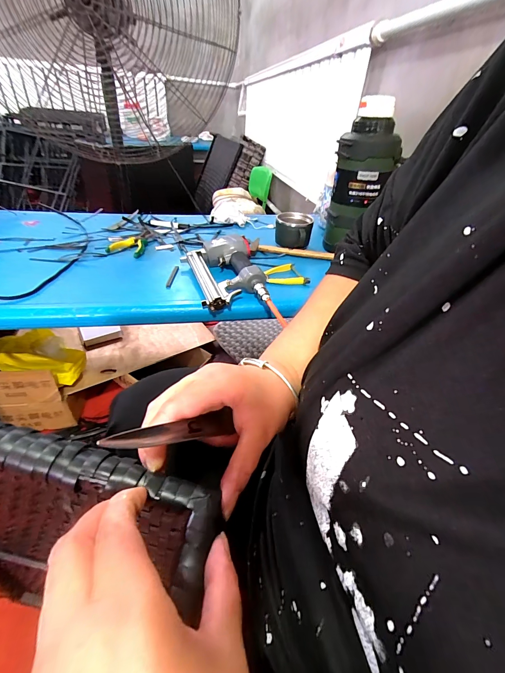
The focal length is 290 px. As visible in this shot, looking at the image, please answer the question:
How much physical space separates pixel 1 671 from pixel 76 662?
0.75 m

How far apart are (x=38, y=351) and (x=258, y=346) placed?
2.185 feet

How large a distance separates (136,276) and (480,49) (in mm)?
910

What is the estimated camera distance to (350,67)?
38.58 inches

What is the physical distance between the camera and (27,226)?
847 mm

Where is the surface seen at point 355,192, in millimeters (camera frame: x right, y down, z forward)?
(255, -363, 701)

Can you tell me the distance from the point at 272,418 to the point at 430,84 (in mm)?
923

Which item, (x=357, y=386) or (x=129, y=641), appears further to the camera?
(x=357, y=386)

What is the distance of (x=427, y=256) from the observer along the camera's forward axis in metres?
0.17

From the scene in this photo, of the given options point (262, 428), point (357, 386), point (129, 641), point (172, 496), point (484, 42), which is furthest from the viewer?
point (484, 42)

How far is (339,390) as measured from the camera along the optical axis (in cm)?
18.4

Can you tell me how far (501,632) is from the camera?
0.346 ft

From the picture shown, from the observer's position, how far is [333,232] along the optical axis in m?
0.81

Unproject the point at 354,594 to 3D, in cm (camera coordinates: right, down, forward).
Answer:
(5.1, 12.9, 15.6)

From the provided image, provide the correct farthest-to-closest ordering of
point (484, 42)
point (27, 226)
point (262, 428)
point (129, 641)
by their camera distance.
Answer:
point (27, 226)
point (484, 42)
point (262, 428)
point (129, 641)

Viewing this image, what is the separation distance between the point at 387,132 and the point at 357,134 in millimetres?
66

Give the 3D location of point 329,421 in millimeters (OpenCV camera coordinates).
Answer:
(47, 51, 183)

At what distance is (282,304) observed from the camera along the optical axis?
60.5 centimetres

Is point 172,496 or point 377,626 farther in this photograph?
point 172,496

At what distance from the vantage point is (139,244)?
2.512ft

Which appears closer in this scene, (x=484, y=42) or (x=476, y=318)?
(x=476, y=318)

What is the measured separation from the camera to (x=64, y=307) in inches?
21.36

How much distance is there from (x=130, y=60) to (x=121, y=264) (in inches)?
27.97
